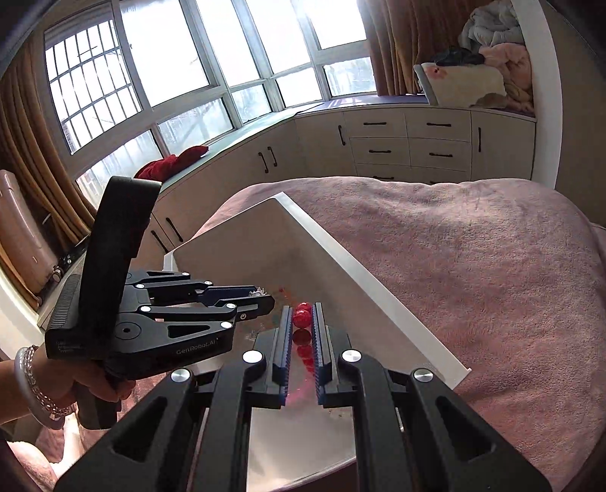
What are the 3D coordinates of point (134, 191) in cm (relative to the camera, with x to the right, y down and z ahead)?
(-8.1, -2.9, 8.7)

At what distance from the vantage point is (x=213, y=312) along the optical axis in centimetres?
14.5

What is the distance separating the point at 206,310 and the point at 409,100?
1.336 meters

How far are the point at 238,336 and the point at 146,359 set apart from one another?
0.188 m

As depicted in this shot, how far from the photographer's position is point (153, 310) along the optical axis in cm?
12.1

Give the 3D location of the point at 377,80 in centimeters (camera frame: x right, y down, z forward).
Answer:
(52.3, -120.2, 124.6)

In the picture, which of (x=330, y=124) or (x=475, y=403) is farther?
(x=330, y=124)

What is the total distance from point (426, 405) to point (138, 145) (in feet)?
5.694

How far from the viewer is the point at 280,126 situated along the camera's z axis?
1252 mm

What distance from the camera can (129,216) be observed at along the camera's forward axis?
8.9 centimetres

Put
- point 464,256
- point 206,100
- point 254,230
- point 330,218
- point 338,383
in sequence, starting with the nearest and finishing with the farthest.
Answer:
point 338,383
point 464,256
point 254,230
point 330,218
point 206,100

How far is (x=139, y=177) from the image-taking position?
3.325 feet

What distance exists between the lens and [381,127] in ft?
3.563

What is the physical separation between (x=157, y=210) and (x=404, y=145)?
124.6cm

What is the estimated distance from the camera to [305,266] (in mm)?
322

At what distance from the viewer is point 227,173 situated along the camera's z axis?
1.052m

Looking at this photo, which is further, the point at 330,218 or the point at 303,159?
the point at 303,159

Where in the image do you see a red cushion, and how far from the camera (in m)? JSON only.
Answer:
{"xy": [170, 161], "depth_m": 0.985}
